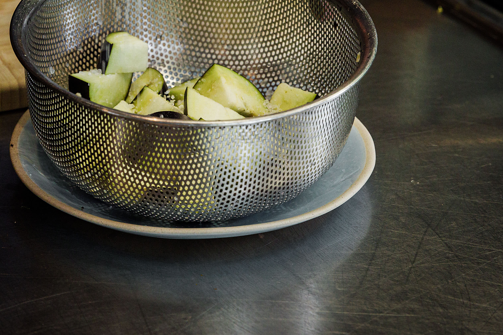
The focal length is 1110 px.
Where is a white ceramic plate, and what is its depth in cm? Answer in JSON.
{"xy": [253, 224], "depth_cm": 55.2}
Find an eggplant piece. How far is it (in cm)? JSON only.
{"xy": [231, 91], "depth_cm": 63.6}
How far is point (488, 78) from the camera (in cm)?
72.3
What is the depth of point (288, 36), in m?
0.712
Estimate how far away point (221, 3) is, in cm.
72.6
